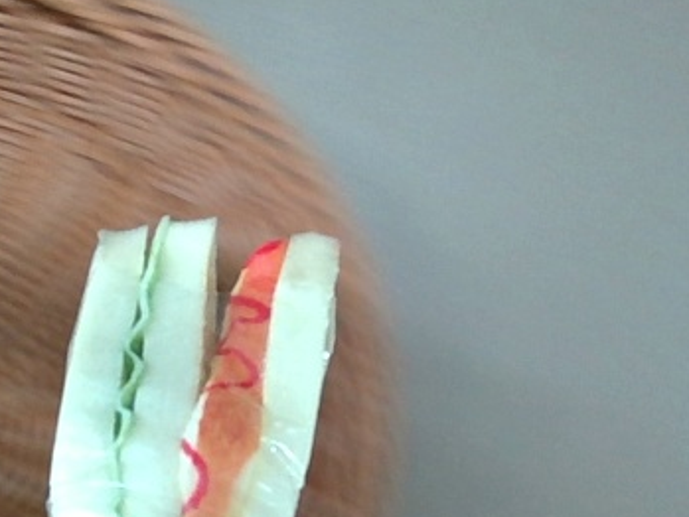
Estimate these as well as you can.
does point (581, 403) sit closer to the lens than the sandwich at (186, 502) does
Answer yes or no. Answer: no
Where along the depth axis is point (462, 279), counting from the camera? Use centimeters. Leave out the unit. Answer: 28.8
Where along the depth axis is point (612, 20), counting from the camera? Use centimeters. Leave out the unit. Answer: 29.1
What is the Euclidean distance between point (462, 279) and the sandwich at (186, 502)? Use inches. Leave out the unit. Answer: 7.3
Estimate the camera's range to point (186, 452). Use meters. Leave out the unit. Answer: 0.122
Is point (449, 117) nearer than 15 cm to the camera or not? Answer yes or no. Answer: no
